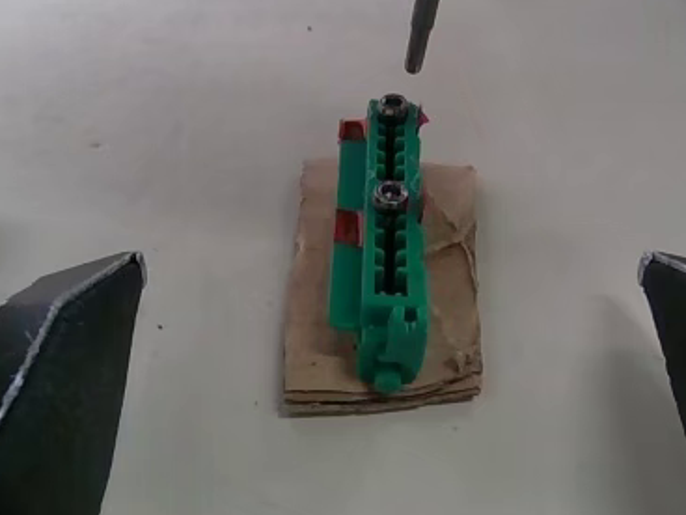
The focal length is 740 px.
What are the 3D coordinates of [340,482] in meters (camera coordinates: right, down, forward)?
(0.000, 0.028, 0.094)

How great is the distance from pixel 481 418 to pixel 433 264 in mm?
26

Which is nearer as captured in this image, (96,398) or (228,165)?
(96,398)

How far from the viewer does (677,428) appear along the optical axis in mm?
99

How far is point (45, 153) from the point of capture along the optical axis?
0.453 ft

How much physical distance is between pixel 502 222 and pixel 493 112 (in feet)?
0.103

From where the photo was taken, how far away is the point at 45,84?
0.154m

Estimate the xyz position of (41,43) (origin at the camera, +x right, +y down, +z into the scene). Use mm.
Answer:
(-69, -49, 165)

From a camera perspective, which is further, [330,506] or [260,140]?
[260,140]

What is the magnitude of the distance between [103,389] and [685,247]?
0.093 m

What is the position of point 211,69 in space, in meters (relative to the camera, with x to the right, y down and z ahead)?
(-0.029, -0.041, 0.158)

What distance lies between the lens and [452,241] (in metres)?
0.118

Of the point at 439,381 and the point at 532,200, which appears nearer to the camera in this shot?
the point at 439,381

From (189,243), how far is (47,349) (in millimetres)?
50

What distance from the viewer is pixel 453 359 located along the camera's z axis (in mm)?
103

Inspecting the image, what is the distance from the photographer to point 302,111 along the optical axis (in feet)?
0.484

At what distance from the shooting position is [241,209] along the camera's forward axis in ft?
0.420

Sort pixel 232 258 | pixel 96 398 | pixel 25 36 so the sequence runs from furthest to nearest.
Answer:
pixel 25 36
pixel 232 258
pixel 96 398

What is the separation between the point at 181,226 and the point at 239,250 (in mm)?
12

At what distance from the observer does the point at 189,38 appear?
16.7cm

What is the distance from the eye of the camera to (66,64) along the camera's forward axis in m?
0.160

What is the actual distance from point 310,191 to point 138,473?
2.19 inches

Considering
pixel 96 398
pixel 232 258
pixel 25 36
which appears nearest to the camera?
pixel 96 398
